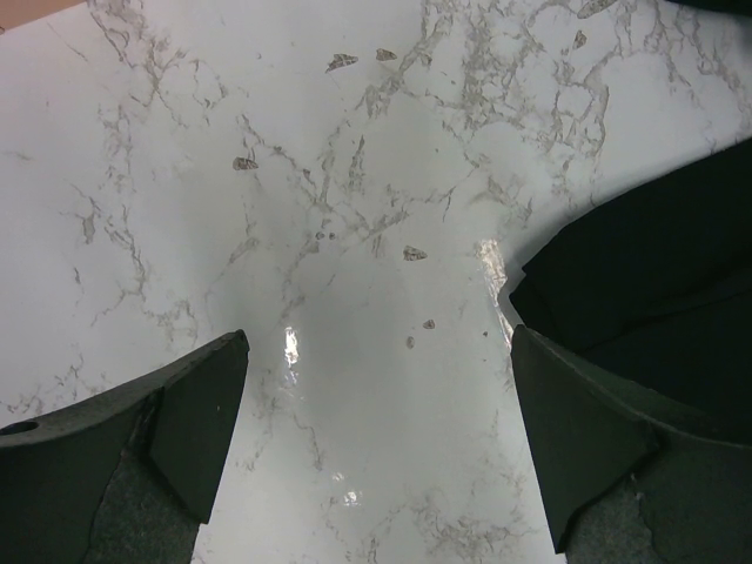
left or right of the jaws: the black cloth located at <640, 287>
Answer:
Right.
How far ahead of your fingertips is the black cloth located at <640, 287>, counting only the way the gripper faces?
Answer:
2.2 inches.
